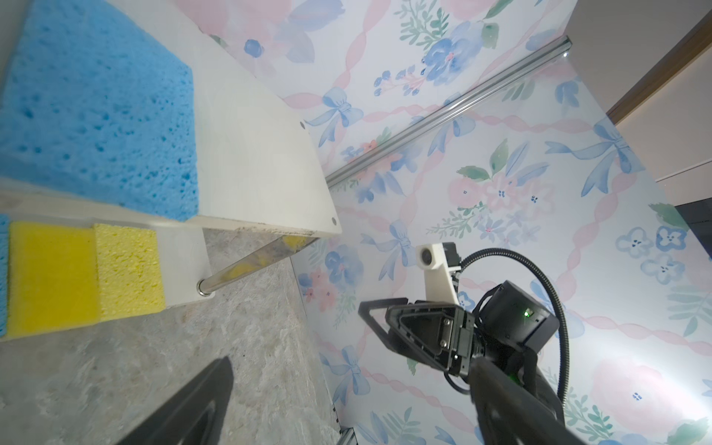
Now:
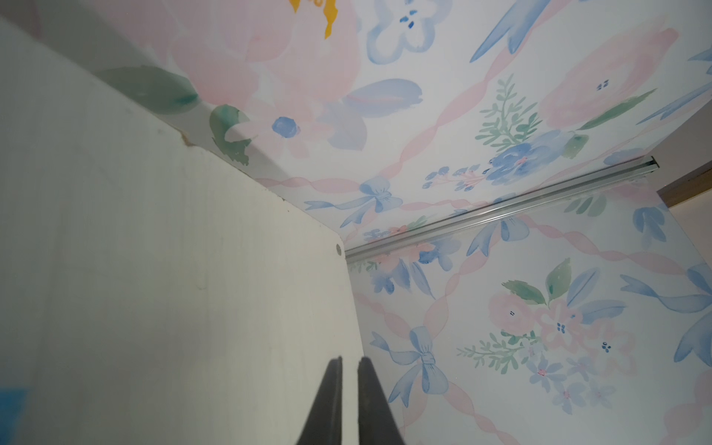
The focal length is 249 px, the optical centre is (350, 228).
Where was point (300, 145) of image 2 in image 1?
[267, 63]
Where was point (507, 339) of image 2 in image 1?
[462, 212]
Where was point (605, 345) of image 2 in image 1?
[533, 198]
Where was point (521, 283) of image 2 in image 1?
[471, 167]
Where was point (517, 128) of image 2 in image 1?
[431, 24]
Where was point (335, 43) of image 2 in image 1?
out of view
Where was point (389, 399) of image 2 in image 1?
[379, 278]
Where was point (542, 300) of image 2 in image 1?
[487, 177]
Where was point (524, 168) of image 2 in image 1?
[456, 64]
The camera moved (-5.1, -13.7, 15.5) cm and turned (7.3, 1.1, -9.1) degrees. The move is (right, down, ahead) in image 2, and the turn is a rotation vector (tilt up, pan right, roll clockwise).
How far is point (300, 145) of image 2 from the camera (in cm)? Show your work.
Match in image 1: (267, 63)
Lens distortion: small, but non-square pixels can throw off triangulation
Estimated depth ≈ 31.1 cm
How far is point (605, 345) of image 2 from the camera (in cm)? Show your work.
Match in image 1: (533, 198)
Lens distortion: small, but non-square pixels can throw off triangulation
Estimated depth ≈ 50.6 cm
